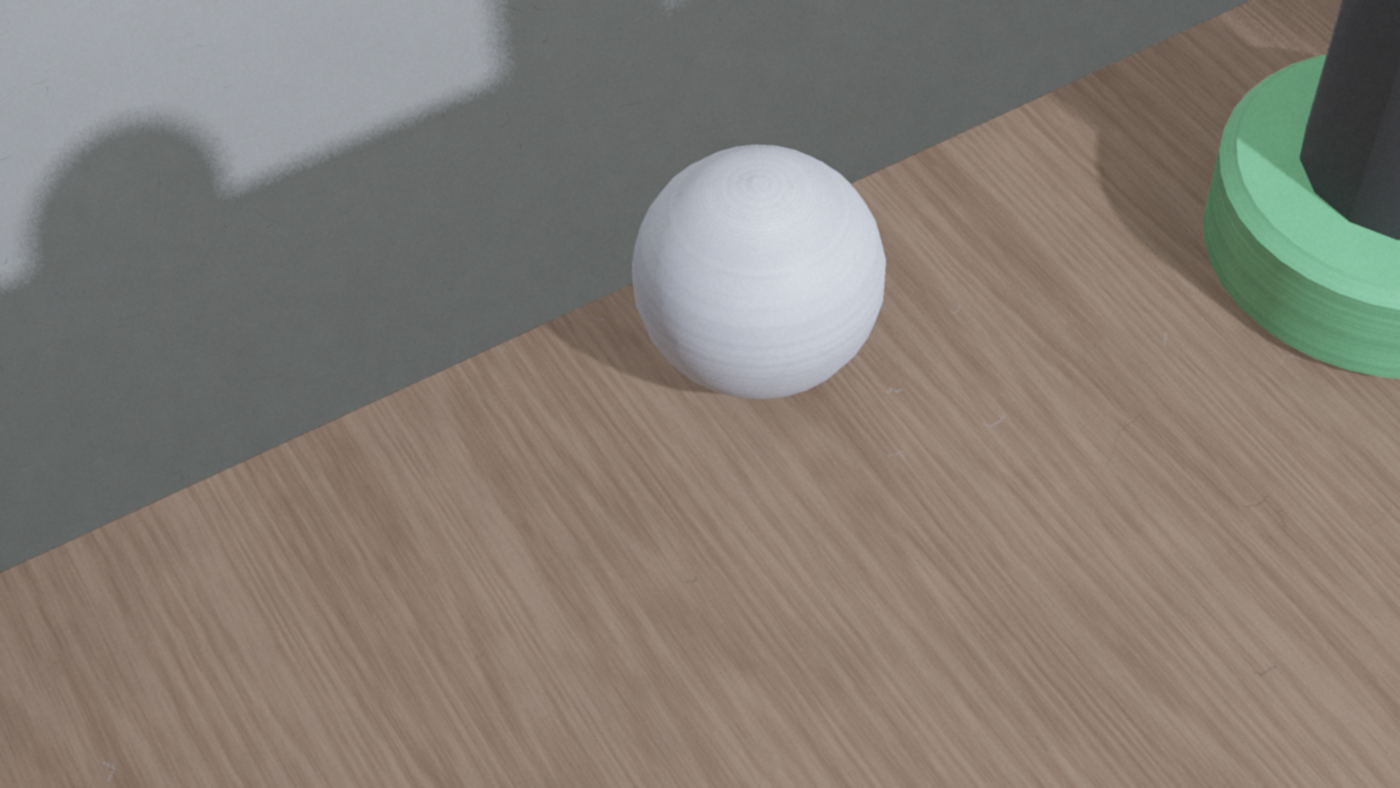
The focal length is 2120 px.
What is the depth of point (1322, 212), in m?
0.567
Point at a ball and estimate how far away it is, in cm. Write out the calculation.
Position in the image: (758, 272)
Opposite edges: (759, 145), (759, 398)
Apparent size = 398 − 145 = 253 px
Physical size ≈ 6.5 cm
Distance = focal length × physical size ÷ apparent size = 2120 × 6.5 ÷ 253 = 54.5 cm
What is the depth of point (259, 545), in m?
0.547
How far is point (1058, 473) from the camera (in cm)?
55.8
